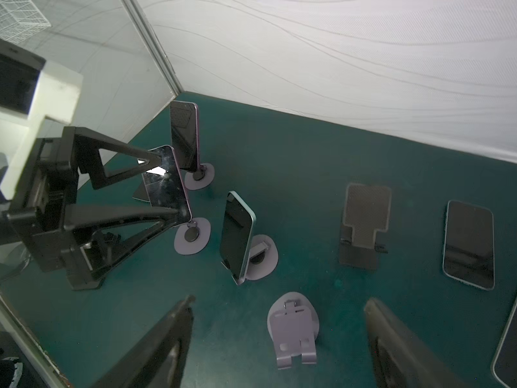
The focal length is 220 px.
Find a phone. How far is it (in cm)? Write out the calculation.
Position in the image: (469, 228)
Edges: (468, 284), (473, 205)
Size in the image = √((473 − 468)² + (284 − 205)²) = 79 px
Physical size ≈ 14.5 cm
Depth = focal length × physical size ÷ size in the image = 220 × 14.5 ÷ 79 = 40.4 cm
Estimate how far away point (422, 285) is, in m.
0.368
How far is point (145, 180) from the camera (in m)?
0.421
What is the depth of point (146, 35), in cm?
70.5
